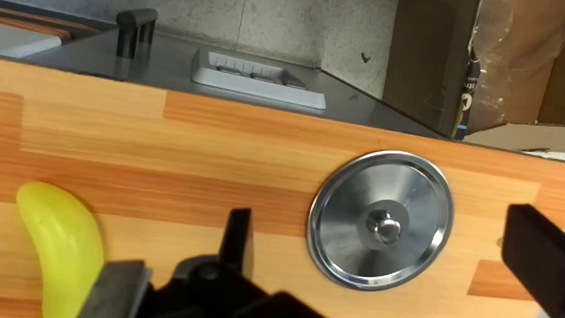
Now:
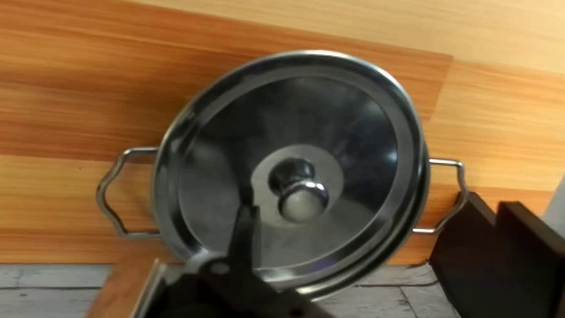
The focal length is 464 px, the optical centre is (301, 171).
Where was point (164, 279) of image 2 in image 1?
on the gripper
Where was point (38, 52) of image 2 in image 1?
out of view
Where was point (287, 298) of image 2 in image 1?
on the gripper
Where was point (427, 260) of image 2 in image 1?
out of view
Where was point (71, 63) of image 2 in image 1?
out of view
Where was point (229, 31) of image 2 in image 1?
out of view
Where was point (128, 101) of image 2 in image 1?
out of view
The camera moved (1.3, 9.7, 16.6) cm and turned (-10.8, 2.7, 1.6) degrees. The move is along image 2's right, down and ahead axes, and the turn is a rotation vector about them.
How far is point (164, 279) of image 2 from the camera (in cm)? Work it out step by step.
Same point in image 1: it moves with the camera, so can't triangulate
Depth by eye ≈ 11.7 cm
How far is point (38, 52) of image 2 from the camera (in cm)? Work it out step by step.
Same point in image 1: out of view, so can't triangulate
Depth by eye ≈ 15.5 cm
